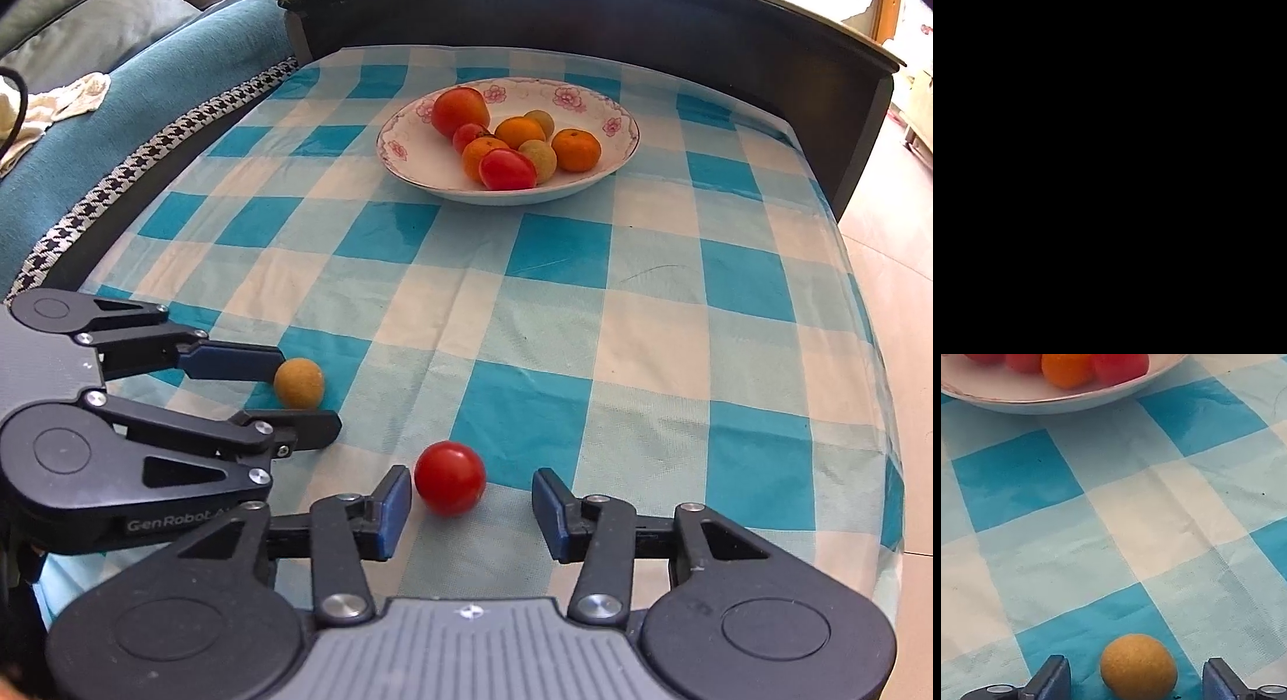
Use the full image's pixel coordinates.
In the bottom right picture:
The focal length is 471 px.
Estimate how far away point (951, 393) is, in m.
0.216
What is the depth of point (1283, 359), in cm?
28.9
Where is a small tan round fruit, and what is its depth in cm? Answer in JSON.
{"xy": [1138, 670], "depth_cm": 14.7}
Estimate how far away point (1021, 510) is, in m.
0.215
